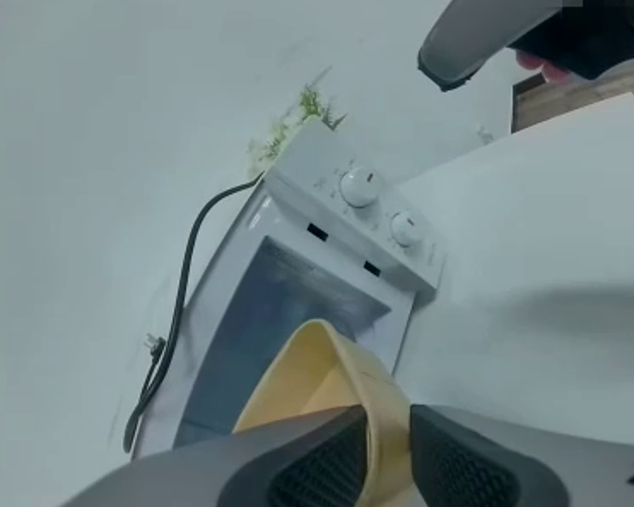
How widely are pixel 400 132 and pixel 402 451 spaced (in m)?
0.914

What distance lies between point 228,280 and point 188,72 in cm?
60.4

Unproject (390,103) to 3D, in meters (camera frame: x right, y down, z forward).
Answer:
(0.229, -0.532, 0.817)

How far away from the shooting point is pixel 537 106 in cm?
144.3

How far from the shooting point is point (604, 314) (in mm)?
141

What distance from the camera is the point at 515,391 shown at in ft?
0.593

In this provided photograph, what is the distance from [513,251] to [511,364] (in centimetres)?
14.5

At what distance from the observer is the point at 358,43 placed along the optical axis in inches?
31.63

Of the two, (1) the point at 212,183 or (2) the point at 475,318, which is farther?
(1) the point at 212,183

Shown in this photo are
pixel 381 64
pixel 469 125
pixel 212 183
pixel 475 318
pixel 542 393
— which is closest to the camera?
pixel 542 393

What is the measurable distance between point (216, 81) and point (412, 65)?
0.808 metres

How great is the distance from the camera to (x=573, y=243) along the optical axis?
7.81 inches

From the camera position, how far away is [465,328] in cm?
26.6

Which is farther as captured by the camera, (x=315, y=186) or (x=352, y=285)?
(x=352, y=285)

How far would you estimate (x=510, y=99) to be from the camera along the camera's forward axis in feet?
4.900

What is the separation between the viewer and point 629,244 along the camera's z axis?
0.459 ft

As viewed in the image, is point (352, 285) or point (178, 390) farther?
point (352, 285)

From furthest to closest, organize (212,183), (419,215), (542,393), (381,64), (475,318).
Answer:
(381,64), (212,183), (419,215), (475,318), (542,393)

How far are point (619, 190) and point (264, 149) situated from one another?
0.634 meters

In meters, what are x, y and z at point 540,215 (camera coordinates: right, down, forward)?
(0.282, -0.056, 0.251)

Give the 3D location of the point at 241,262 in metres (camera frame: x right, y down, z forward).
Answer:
(-0.070, 0.007, 0.246)

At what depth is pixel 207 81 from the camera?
57.5 cm

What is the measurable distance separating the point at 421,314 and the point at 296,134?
27.5 centimetres
